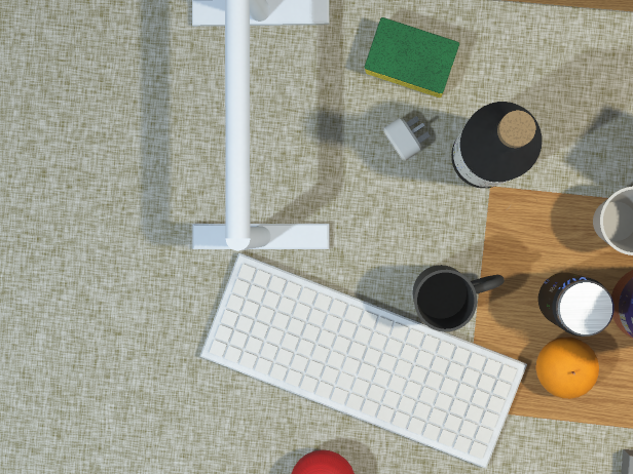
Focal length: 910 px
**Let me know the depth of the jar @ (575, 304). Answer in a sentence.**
I'd say 0.928 m.

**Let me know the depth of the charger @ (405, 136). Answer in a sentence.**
The depth is 1.029 m.

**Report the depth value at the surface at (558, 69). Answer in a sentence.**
Its depth is about 1.049 m.

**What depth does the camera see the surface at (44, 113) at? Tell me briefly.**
1.104 m from the camera.

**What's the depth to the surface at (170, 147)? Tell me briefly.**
Roughly 1.091 m.

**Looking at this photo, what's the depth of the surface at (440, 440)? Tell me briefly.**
Estimated at 1.049 m.

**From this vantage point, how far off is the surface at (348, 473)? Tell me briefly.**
Looks like 1.027 m.

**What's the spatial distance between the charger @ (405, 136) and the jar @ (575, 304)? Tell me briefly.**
Roughly 0.266 m in a straight line.

